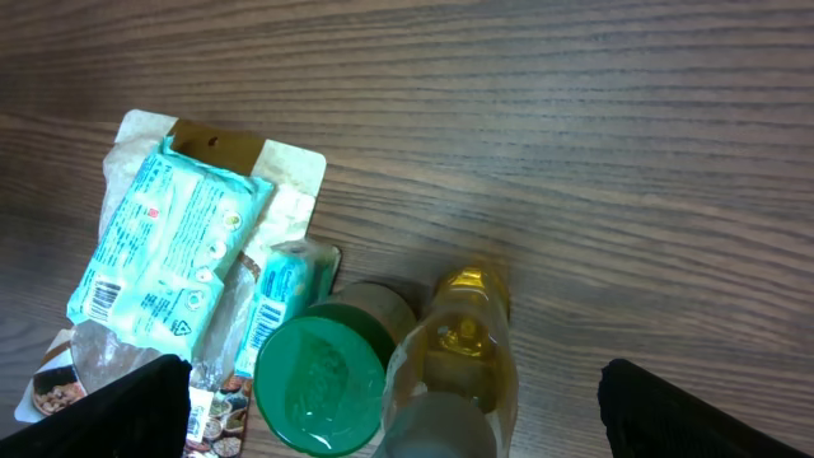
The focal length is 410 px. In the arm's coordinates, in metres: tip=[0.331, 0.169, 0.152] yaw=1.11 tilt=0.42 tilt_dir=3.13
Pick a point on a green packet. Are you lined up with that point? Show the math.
Green packet: at (298, 272)
Spot straight below the gripper: (453, 272)
Gap right in the picture ≈ -0.079 m
Gap up in the picture ≈ 0.003 m
Picture right, in the arm's axes = (cos(yaw), sin(yaw)) = (cos(1.11), sin(1.11)) = (0.445, 0.896)
Picture up, in the arm's axes = (-sin(yaw), cos(yaw)) = (-0.896, 0.445)
Move = gap right · picture right + gap up · picture up = -0.079 · (0.445, 0.896) + 0.003 · (-0.896, 0.445) = (-0.038, -0.069) m
Target = tip + move = (0.331, 0.169) + (-0.038, -0.069) = (0.293, 0.100) m
Distance to move = √((-0.038)² + (-0.069)²) = 0.079 m
Lined up (within 0.02 m)? 0.079 ≥ 0.02, so no
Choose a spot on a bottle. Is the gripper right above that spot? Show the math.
Bottle: at (450, 388)
Spot straight below the gripper: (453, 272)
Gap right in the picture ≈ 0.009 m
Gap up in the picture ≈ -0.011 m
Picture right, in the arm's axes = (cos(yaw), sin(yaw)) = (cos(1.11), sin(1.11)) = (0.445, 0.896)
Picture up, in the arm's axes = (-sin(yaw), cos(yaw)) = (-0.896, 0.445)
Move = gap right · picture right + gap up · picture up = 0.009 · (0.445, 0.896) + (-0.011) · (-0.896, 0.445) = (0.014, 0.003) m
Target = tip + move = (0.331, 0.169) + (0.014, 0.003) = (0.345, 0.172) m
Distance to move = √(0.014² + 0.003²) = 0.014 m
Lined up (within 0.02 m)? 0.014 < 0.02, so yes
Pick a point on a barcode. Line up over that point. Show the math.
Barcode: at (106, 290)
Spot straight below the gripper: (453, 272)
Gap right in the picture ≈ -0.199 m
Gap up in the picture ≈ -0.012 m
Picture right, in the arm's axes = (cos(yaw), sin(yaw)) = (cos(1.11), sin(1.11)) = (0.445, 0.896)
Picture up, in the arm's axes = (-sin(yaw), cos(yaw)) = (-0.896, 0.445)
Move = gap right · picture right + gap up · picture up = -0.199 · (0.445, 0.896) + (-0.012) · (-0.896, 0.445) = (-0.078, -0.184) m
Target = tip + move = (0.331, 0.169) + (-0.078, -0.184) = (0.253, -0.015) m
Distance to move = √((-0.078)² + (-0.184)²) = 0.200 m
Lined up before the move (within 0.02 m)? 0.200 ≥ 0.02, so no
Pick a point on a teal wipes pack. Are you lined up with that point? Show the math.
Teal wipes pack: at (148, 293)
Spot straight below the gripper: (453, 272)
Gap right in the picture ≈ -0.178 m
Gap up in the picture ≈ -0.014 m
Picture right, in the arm's axes = (cos(yaw), sin(yaw)) = (cos(1.11), sin(1.11)) = (0.445, 0.896)
Picture up, in the arm's axes = (-sin(yaw), cos(yaw)) = (-0.896, 0.445)
Move = gap right · picture right + gap up · picture up = -0.178 · (0.445, 0.896) + (-0.014) · (-0.896, 0.445) = (-0.067, -0.166) m
Target = tip + move = (0.331, 0.169) + (-0.067, -0.166) = (0.264, 0.003) m
Distance to move = √((-0.067)² + (-0.166)²) = 0.179 m
Lined up (within 0.02 m)? 0.179 ≥ 0.02, so no
